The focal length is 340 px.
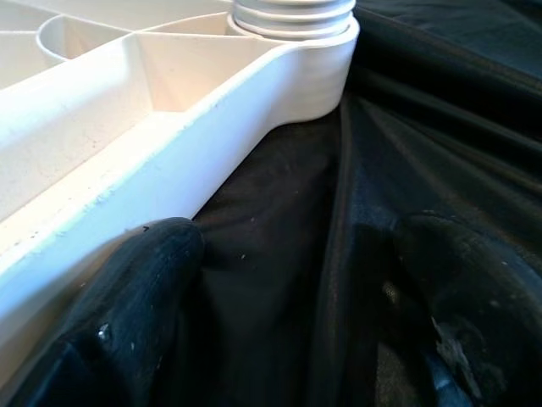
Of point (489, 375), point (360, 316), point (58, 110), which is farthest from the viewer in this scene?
point (58, 110)

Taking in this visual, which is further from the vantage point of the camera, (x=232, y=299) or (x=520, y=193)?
(x=520, y=193)

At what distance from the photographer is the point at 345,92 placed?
0.18 meters

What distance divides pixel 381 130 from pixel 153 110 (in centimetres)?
10.6

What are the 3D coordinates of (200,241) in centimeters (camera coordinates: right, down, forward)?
(-1.9, 1.1, 9.1)

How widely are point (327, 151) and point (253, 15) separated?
0.06m

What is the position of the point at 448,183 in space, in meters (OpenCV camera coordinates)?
(0.069, -0.006, 0.132)

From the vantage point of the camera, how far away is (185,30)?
0.15 m

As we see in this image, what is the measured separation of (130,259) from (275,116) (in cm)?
9.1

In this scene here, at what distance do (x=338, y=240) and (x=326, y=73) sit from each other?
0.07 metres

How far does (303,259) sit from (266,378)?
0.117ft

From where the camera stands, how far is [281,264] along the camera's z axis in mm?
101

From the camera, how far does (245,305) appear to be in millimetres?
90

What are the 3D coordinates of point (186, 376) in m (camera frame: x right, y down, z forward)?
(-0.020, 0.041, 0.079)

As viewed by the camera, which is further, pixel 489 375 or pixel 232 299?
pixel 232 299

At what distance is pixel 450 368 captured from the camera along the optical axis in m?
0.07

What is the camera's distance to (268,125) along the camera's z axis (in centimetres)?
13.8

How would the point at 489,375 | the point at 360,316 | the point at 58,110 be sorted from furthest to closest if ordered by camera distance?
the point at 58,110, the point at 360,316, the point at 489,375

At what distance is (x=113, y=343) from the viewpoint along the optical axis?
5.6 centimetres

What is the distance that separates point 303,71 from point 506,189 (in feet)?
0.29

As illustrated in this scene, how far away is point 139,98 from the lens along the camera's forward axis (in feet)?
0.51

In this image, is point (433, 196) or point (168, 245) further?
point (433, 196)

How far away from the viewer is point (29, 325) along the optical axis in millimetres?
66
